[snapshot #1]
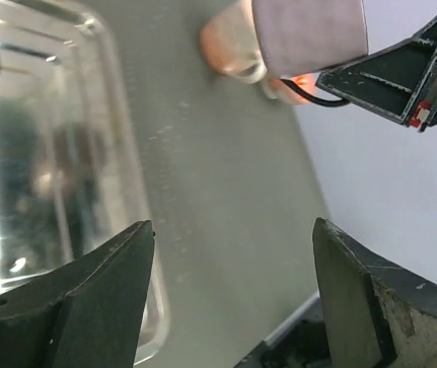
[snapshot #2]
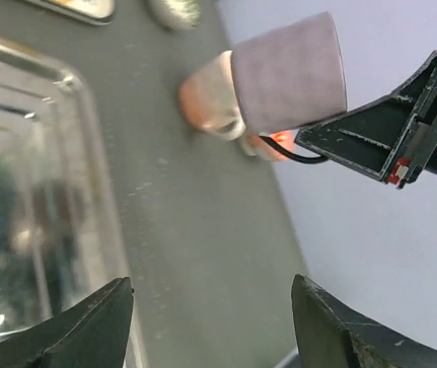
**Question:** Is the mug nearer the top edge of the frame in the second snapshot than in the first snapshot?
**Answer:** no

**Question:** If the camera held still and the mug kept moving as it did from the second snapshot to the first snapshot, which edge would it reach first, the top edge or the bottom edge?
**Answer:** the top edge

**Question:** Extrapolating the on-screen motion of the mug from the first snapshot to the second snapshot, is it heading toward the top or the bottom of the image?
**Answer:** the bottom

